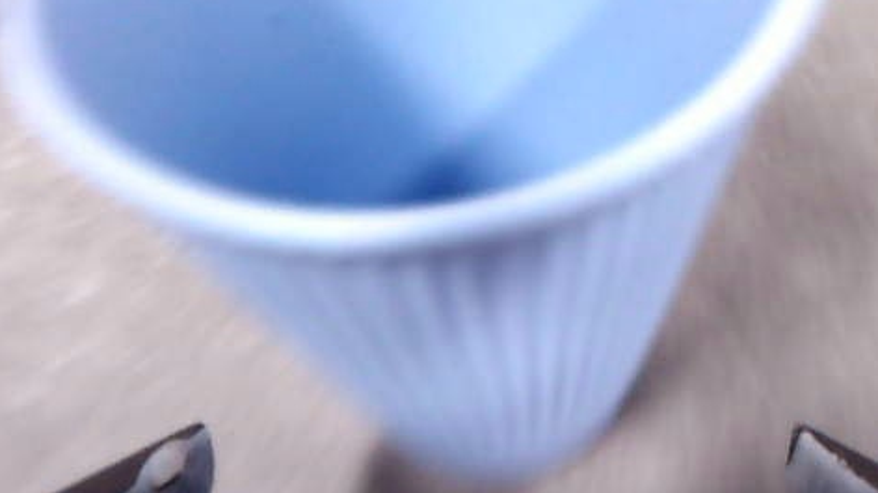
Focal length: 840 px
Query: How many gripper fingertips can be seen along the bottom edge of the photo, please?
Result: There are two gripper fingertips visible.
Query: Up or down in my own frame, to aim at the cup at [432, 138]? Answer in a sentence.
Result: Judging by the wrist camera, the tool tip reaches alignment with the cup at [432, 138] by moving up.
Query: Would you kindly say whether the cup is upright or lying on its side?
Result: Standing upright
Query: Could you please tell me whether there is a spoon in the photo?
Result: No, there is no spoon in the photo.
Query: How far apart sideways are the gripper tips and the cup at [432, 138], and in what direction in cm? Answer in a sentence.
Result: The lateral shift required before the jaws line up with the cup at [432, 138] is 1.2 centimeters to the left.
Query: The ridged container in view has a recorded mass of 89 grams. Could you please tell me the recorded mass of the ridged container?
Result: 89 grams
